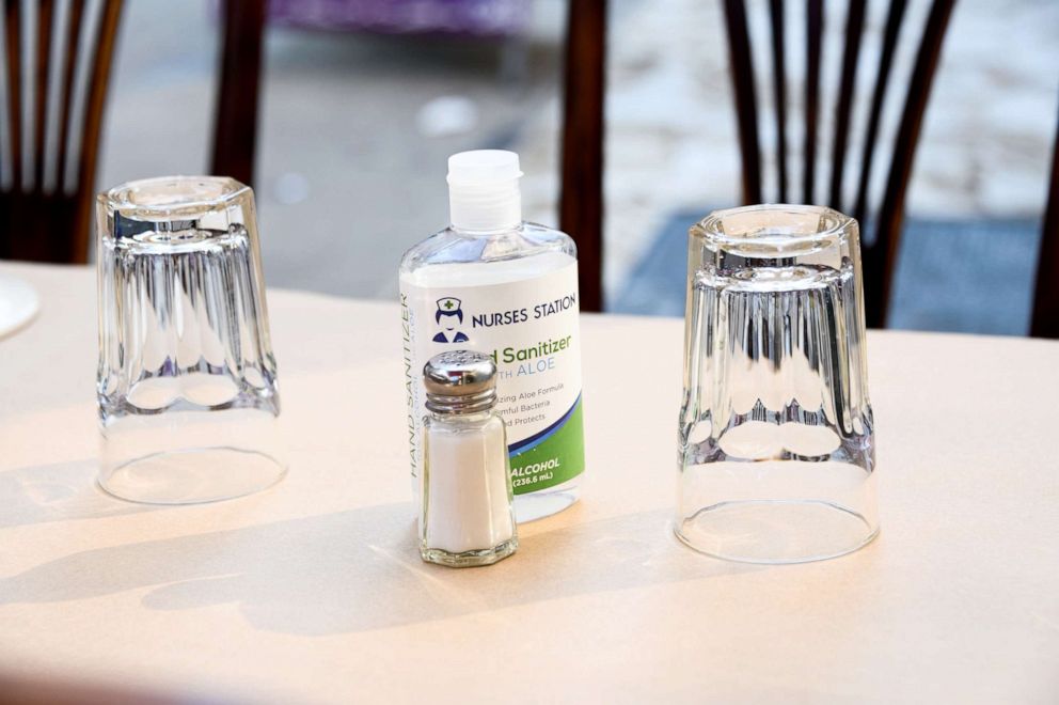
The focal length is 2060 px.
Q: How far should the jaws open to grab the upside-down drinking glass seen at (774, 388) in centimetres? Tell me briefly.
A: I'd estimate 7.7 cm.
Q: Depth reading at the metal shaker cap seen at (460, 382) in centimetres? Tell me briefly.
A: Its depth is about 83.3 cm.
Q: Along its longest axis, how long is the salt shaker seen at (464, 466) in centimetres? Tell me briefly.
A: It's 8.8 cm long.
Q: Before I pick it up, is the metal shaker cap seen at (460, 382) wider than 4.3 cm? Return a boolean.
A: False
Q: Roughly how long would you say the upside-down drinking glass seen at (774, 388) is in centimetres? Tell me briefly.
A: Estimated 15.0 cm.
